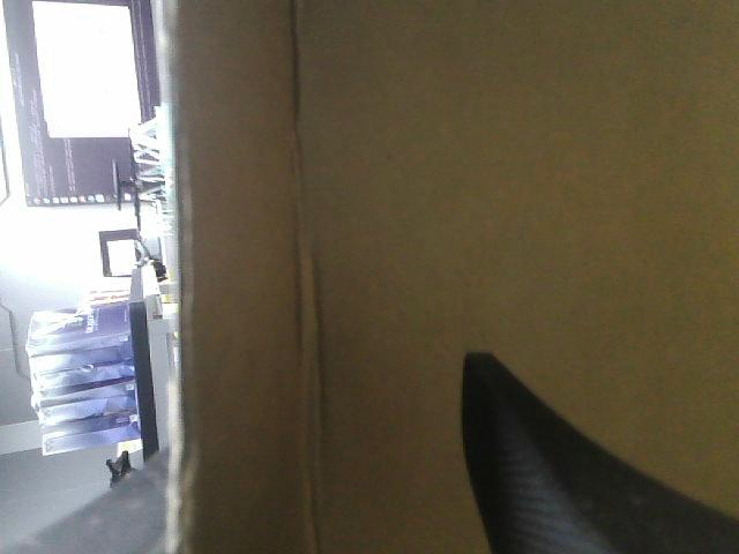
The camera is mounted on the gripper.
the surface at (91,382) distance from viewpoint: 244.2 centimetres
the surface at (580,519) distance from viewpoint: 6.4 centimetres
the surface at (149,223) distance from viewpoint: 410.4 centimetres
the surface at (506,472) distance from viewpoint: 9.0 centimetres
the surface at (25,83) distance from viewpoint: 426.9 centimetres
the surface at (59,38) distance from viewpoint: 428.7 centimetres
